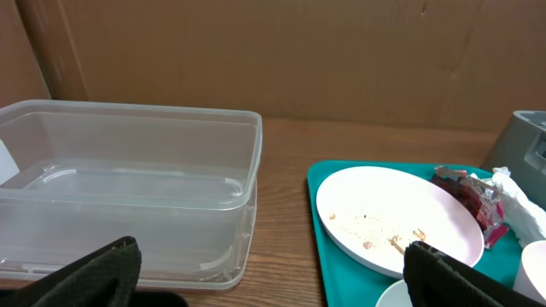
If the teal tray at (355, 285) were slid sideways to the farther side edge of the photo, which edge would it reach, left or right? left
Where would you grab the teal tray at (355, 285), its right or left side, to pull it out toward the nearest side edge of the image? right
